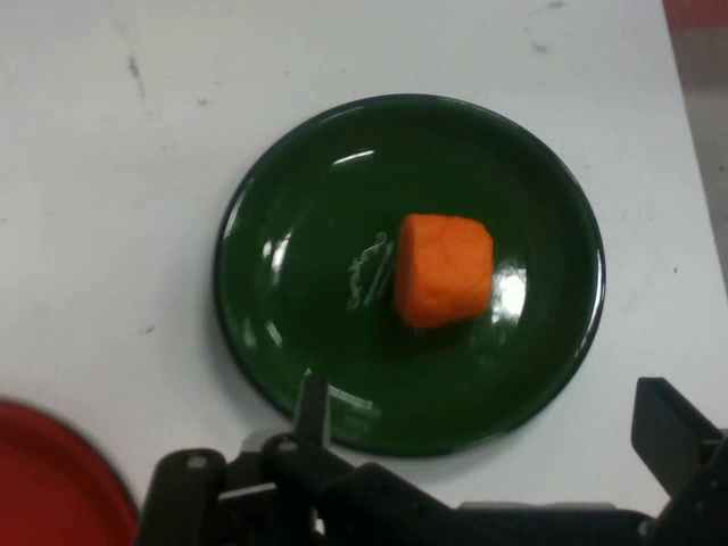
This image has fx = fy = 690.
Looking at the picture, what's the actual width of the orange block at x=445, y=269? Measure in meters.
~0.056 m

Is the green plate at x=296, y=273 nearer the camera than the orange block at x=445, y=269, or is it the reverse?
the orange block

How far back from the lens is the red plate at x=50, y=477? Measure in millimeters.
~368 mm

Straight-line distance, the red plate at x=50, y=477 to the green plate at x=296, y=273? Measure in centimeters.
~17.2 cm

